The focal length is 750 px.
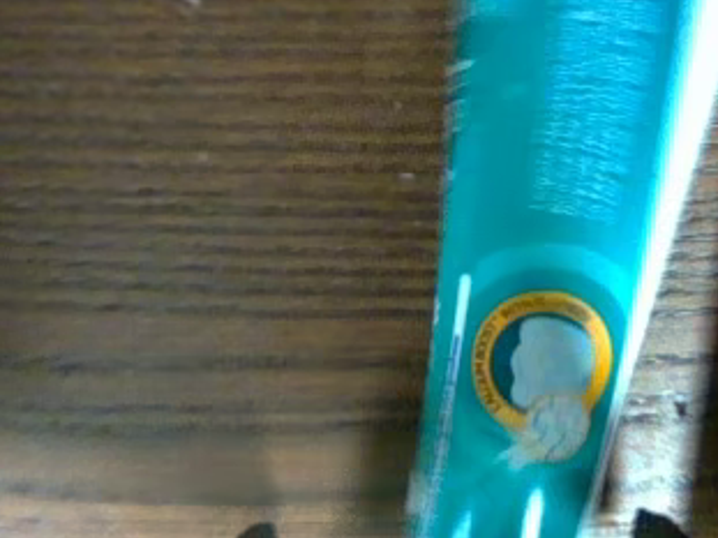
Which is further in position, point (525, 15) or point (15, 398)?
point (15, 398)

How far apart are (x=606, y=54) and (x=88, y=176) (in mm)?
64

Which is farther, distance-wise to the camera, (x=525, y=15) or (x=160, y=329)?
(x=160, y=329)

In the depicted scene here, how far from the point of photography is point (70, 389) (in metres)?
0.106

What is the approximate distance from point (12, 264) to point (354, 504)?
0.183 ft

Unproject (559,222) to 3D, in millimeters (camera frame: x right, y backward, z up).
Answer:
(23, -83, 5)

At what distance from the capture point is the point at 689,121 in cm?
8.7

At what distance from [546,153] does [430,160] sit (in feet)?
0.053

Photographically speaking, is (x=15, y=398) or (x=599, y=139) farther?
(x=15, y=398)

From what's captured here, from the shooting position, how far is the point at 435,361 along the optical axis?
3.82 inches

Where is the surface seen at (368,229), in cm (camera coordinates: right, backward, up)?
(0.1, -9.6, 0.5)

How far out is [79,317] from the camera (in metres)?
0.103

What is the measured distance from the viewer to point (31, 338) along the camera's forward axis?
0.104m

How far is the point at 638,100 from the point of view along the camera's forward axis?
0.261 ft

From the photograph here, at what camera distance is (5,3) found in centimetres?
9.4

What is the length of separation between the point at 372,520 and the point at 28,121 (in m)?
0.069

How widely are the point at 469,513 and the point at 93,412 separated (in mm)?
53

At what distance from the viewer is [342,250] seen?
0.318ft

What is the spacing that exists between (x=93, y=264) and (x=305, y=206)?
1.15 inches

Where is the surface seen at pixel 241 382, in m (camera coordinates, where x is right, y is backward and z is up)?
(-0.016, -0.103, -0.015)

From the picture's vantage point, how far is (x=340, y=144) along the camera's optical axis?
9.4 cm
